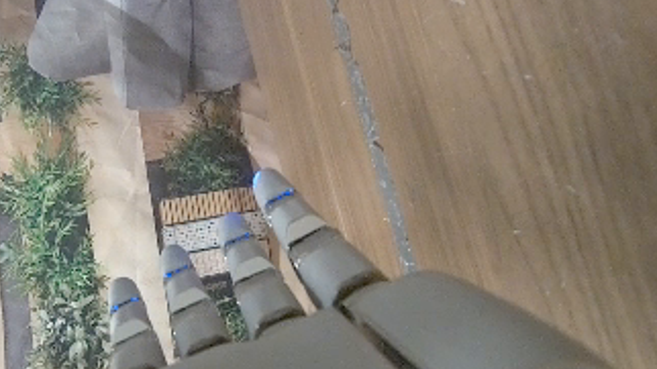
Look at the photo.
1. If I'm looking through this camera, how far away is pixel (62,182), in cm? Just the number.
46.4
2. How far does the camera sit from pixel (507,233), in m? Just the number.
0.203
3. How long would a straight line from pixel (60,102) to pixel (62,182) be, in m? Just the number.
0.087
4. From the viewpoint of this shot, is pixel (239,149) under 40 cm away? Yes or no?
No
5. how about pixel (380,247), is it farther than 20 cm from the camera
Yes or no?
Yes
